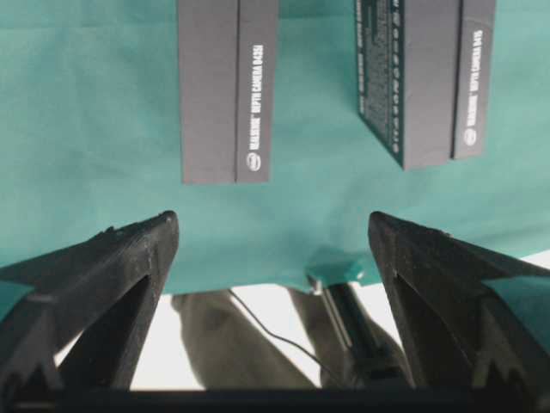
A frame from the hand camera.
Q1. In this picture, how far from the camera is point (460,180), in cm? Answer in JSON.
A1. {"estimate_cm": 48.1}

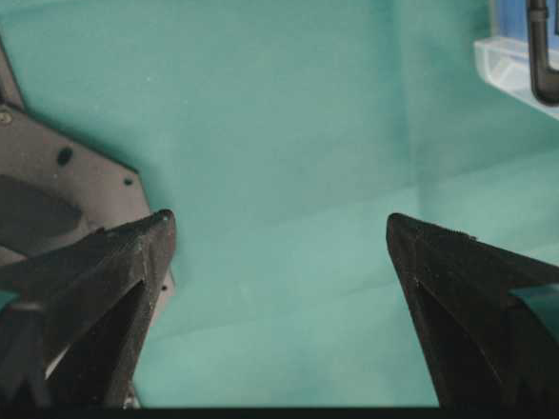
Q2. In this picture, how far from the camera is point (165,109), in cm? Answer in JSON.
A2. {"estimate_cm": 38.0}

